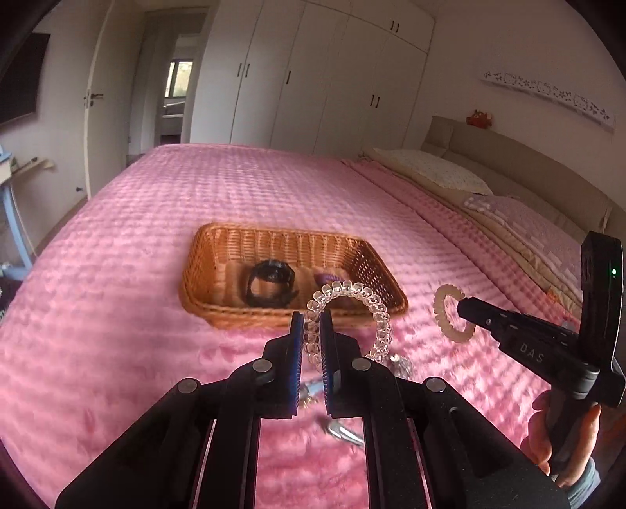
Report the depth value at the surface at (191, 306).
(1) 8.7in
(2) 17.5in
(1) 8.7in

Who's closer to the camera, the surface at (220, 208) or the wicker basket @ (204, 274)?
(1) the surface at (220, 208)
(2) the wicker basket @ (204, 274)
(2) the wicker basket @ (204, 274)

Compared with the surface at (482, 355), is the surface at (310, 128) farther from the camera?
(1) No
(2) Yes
(2) Yes

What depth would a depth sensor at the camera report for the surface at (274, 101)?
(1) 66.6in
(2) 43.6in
(1) 66.6in

